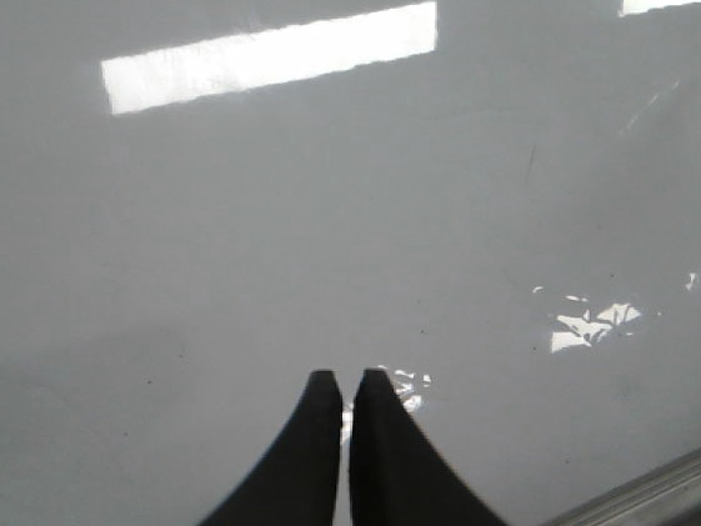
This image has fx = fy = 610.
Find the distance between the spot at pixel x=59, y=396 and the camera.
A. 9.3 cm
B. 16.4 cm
B
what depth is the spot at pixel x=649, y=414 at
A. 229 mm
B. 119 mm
A
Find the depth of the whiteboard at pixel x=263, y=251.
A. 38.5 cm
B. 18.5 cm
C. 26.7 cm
B
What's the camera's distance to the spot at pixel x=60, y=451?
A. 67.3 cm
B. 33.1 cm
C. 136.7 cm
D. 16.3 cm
D
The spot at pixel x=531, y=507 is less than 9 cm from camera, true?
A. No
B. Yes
A
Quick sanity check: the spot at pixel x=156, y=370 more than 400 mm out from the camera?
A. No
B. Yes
A
